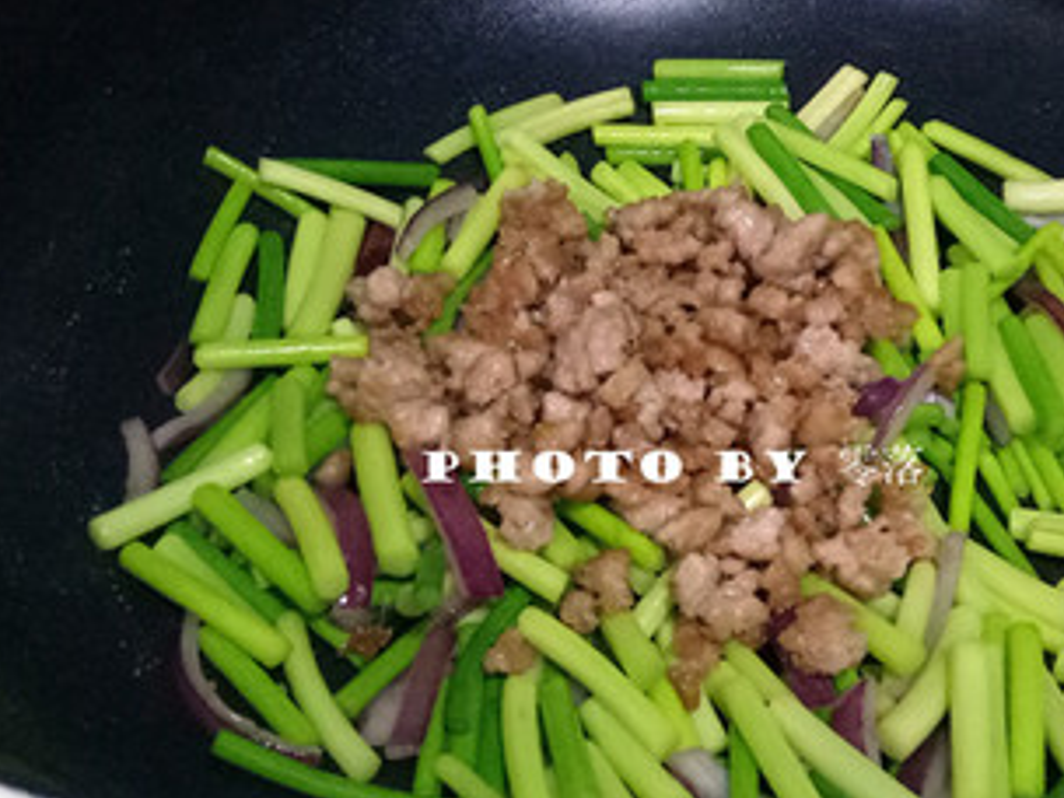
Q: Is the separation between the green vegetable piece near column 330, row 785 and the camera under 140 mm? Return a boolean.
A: false
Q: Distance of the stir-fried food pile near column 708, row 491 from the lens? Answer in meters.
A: roughly 0.381 m
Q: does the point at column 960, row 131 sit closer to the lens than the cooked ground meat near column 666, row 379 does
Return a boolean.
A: false
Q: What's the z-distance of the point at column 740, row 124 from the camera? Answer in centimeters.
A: roughly 43.7 cm
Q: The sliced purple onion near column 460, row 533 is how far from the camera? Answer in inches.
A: roughly 14.9 in
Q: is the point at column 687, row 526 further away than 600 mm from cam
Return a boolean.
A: false
